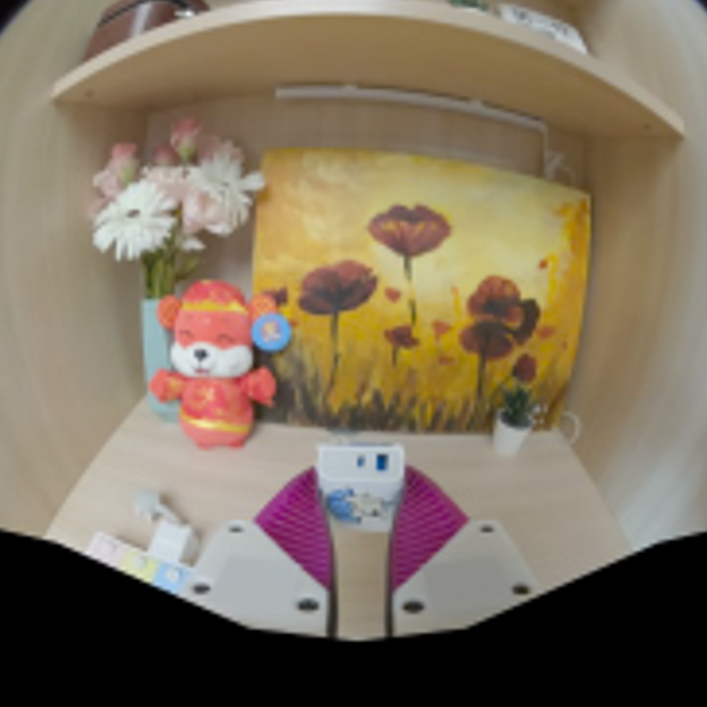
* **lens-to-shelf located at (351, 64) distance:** 307 mm
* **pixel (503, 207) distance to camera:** 448 mm
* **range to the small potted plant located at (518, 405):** 495 mm
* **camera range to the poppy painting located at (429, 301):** 494 mm
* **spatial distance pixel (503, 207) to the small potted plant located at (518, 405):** 311 mm
